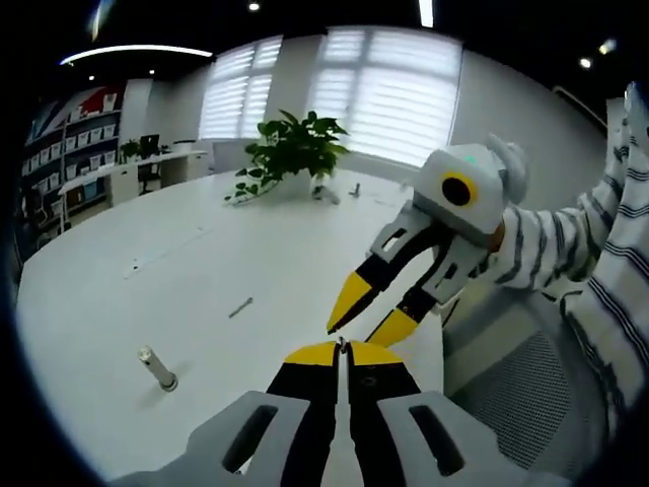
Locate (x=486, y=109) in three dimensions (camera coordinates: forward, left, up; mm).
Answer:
(1551, -1600, 1516)

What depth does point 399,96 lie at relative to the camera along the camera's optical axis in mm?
1891

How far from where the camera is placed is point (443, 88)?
1676mm

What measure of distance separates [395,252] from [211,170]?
3.446 m

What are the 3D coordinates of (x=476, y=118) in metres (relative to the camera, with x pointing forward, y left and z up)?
(1.652, -1.479, 1.407)

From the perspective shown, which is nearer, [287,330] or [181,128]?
[287,330]

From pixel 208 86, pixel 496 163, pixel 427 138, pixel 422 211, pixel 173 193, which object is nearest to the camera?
pixel 496 163

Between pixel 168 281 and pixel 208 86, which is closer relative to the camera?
pixel 168 281

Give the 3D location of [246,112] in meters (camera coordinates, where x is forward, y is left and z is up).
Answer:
(2.549, 1.389, 2.056)

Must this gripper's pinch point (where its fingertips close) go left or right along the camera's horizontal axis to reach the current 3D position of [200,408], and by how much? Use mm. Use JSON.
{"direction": "left", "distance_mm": 154}

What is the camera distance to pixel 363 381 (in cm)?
7.1

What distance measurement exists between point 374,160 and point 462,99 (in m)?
1.292

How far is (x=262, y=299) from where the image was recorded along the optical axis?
0.326m

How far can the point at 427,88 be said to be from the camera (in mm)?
1743

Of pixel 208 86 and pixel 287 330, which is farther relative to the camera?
pixel 208 86

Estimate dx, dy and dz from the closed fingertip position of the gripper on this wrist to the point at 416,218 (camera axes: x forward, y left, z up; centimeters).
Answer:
(6.0, -6.3, 8.4)

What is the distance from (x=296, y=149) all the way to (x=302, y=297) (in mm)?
604

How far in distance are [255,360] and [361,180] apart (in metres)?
1.476

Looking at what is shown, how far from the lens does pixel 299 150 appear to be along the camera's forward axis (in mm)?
739

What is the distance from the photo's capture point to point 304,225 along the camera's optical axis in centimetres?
61.5

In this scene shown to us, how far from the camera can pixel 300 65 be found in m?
2.022

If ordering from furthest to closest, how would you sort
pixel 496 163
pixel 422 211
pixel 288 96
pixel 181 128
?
pixel 181 128
pixel 288 96
pixel 422 211
pixel 496 163

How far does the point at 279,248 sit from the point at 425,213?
37.0cm

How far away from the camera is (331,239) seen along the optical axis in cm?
56.2

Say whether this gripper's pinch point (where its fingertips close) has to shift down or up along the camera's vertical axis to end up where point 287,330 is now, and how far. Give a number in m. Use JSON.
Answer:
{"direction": "down", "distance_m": 0.057}

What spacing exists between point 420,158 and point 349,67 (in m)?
1.422

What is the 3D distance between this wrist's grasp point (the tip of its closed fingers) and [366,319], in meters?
0.226
